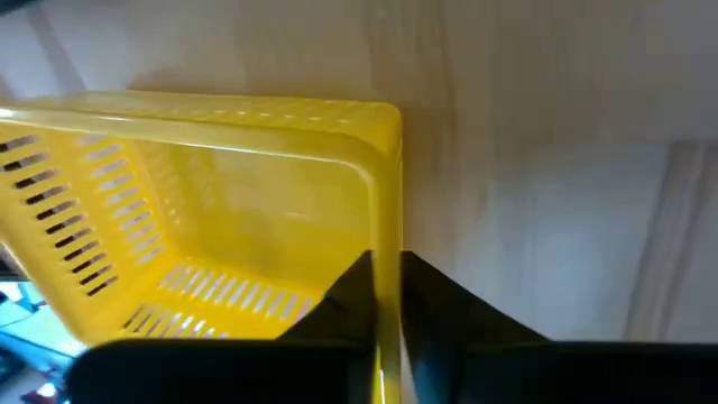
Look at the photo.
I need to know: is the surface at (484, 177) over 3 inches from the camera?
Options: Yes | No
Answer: Yes
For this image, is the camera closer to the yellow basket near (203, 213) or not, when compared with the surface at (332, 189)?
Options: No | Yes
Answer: No
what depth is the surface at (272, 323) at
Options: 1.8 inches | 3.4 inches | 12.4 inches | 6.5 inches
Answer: 6.5 inches
